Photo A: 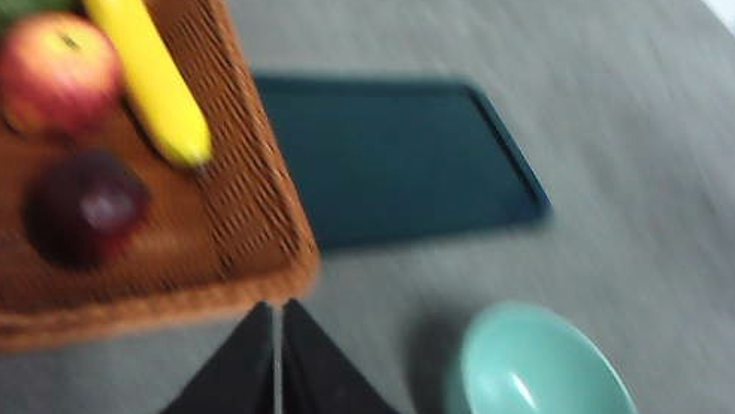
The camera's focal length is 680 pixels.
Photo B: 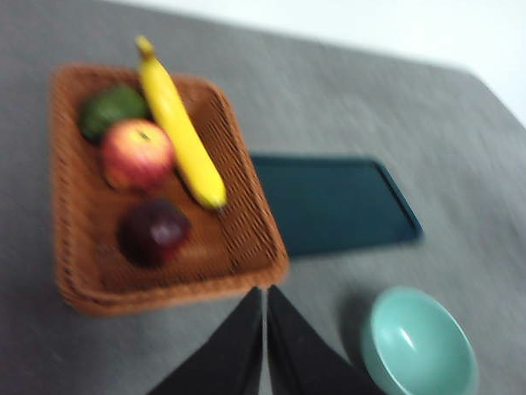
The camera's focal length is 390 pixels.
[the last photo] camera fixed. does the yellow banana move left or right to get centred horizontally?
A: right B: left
A
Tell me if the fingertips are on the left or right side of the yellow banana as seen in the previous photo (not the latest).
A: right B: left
A
